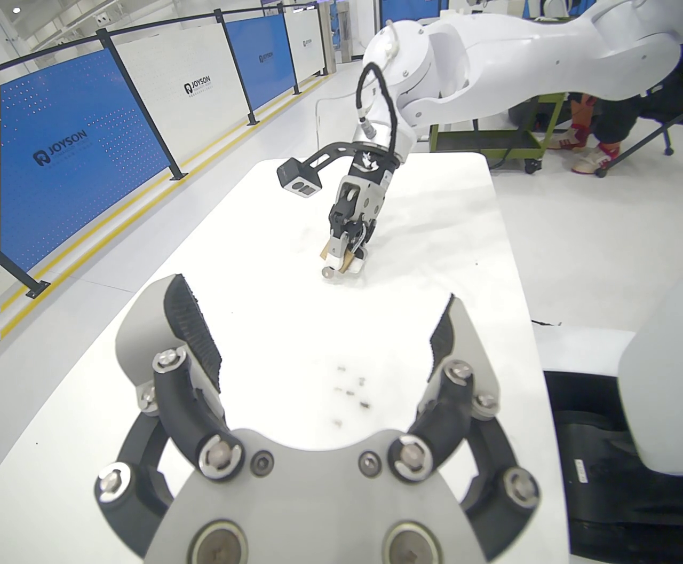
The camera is 0.279 m above the work surface.
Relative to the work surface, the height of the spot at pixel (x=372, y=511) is 0.212 m.
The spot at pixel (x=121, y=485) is 0.212 m above the work surface.
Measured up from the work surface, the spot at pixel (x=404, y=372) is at 0.000 m.
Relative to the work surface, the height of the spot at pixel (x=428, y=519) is 0.211 m.
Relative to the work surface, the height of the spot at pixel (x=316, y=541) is 0.216 m.
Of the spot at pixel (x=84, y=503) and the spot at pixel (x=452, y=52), the spot at pixel (x=452, y=52) is higher.
